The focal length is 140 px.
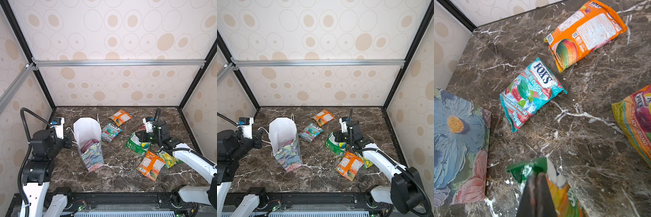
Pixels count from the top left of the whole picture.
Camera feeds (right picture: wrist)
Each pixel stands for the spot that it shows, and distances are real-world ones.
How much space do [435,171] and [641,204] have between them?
321 mm

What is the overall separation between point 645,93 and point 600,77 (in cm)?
8.9

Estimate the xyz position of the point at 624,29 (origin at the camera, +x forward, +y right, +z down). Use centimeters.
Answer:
(27.1, 16.0, -14.6)

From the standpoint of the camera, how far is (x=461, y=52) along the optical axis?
691mm

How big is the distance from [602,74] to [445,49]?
0.715 metres

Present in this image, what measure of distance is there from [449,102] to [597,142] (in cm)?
30.4

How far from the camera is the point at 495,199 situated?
11.99 inches

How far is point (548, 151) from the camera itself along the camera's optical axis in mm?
283

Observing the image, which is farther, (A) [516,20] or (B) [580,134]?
(A) [516,20]

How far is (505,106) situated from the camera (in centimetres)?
35.3

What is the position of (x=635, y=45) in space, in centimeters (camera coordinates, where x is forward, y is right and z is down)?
(26.8, 17.8, -11.3)

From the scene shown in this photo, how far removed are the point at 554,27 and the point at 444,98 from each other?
33.2 centimetres

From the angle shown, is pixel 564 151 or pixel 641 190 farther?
pixel 564 151

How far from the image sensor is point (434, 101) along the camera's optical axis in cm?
24.7

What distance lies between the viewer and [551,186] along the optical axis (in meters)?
0.092

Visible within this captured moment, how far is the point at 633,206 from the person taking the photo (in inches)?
7.87

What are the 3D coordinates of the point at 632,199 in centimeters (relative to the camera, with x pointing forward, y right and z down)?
(20.3, 12.6, 12.1)

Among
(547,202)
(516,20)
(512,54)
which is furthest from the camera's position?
(516,20)

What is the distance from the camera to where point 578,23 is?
1.007 ft

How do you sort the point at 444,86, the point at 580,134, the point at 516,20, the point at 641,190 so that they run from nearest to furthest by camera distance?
1. the point at 641,190
2. the point at 580,134
3. the point at 516,20
4. the point at 444,86

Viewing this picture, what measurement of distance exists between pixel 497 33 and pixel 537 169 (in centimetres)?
57.5

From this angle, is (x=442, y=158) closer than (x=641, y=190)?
No

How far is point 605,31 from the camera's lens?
0.928 ft
